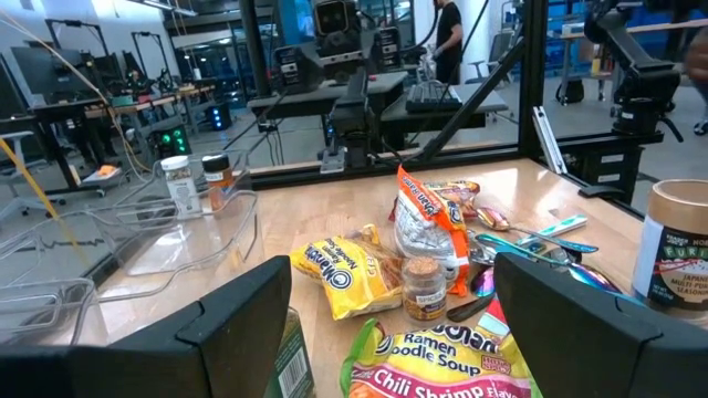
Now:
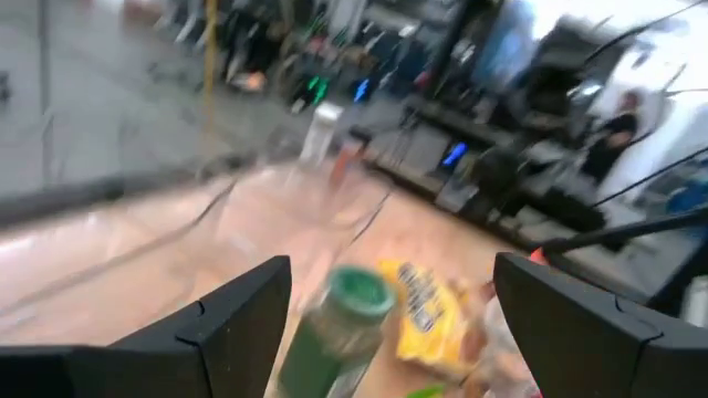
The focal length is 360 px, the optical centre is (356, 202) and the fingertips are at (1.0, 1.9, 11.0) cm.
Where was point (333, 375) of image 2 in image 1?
[280, 368]
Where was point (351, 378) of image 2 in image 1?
[295, 363]
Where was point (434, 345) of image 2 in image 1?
[360, 292]
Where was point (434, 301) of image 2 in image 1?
[343, 258]
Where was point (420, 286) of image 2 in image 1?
[327, 254]
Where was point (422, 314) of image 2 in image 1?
[338, 274]
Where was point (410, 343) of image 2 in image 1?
[340, 303]
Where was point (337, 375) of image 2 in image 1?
[283, 366]
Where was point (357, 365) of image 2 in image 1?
[293, 349]
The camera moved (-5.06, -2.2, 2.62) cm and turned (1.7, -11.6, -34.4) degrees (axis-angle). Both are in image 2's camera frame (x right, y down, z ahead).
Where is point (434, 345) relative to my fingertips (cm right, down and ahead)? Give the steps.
Same point in image 1: (360, 292)
Lens distortion: small
With the camera's turn undone = (360, 292) rotated by (-1.7, 11.6, 34.4) degrees = (374, 311)
Shift in x = 374 - 434 = -60 px
Pixels from centre = 374 - 356 = 18 px
Depth = (focal length * move right - pixels from centre * move ahead) / shift = (360 * (-5.06) - 18 * 2.62) / (-60) = (-1821.6 - 47.16) / (-60) = -1868.76 / (-60) = 31.1 cm
Right of the camera = (x - centre x) * depth / focal length = (434 - 356) * 31.1 / 360 = 6.7 cm
Down from the camera = (y - centre y) * depth / focal length = (345 - 202) * 31.1 / 360 = 12.4 cm
Offset = (right, down, depth) - fingertips = (6.7, 12.4, 31.1) - (1.0, 1.9, 11.0) = (5.7, 10.5, 20.1) cm
Between the fingers? no
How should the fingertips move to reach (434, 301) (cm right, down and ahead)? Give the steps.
Same point in image 1: (343, 258)
Lens distortion: small
With the camera's turn undone = (343, 258) rotated by (-1.7, 11.6, 34.4) degrees = (379, 273)
Shift in x = 379 - 434 = -55 px
Pixels from centre = 379 - 356 = 23 px
Depth = (focal length * move right - pixels from centre * move ahead) / shift = (360 * (-5.06) - 23 * 2.62) / (-55) = (-1821.6 - 60.26) / (-55) = -1881.86 / (-55) = 34.2 cm
Right of the camera = (x - centre x) * depth / focal length = (434 - 356) * 34.2 / 360 = 7.4 cm
Down from the camera = (y - centre y) * depth / focal length = (301 - 202) * 34.2 / 360 = 9.4 cm
Offset = (right, down, depth) - fingertips = (7.4, 9.4, 34.2) - (1.0, 1.9, 11.0) = (6.4, 7.5, 23.2) cm
Between the fingers? no
